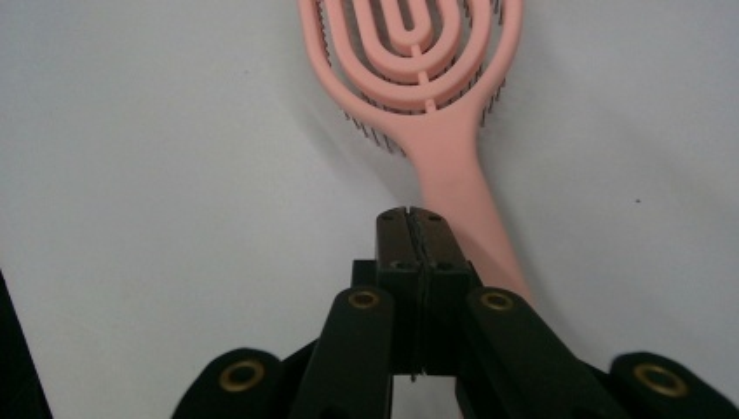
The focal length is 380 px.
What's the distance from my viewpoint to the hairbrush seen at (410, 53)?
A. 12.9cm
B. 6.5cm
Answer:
A. 12.9cm
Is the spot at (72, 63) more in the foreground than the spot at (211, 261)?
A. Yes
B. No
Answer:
B. No
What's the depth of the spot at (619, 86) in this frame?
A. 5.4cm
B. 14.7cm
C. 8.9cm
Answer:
B. 14.7cm
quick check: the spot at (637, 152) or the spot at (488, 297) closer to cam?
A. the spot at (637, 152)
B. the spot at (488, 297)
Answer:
B. the spot at (488, 297)
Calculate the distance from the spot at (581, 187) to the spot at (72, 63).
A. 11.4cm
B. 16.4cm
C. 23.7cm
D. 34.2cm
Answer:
C. 23.7cm
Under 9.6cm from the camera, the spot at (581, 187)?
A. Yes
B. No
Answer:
B. No
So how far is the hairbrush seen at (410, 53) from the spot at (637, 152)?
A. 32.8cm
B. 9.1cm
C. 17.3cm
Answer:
B. 9.1cm
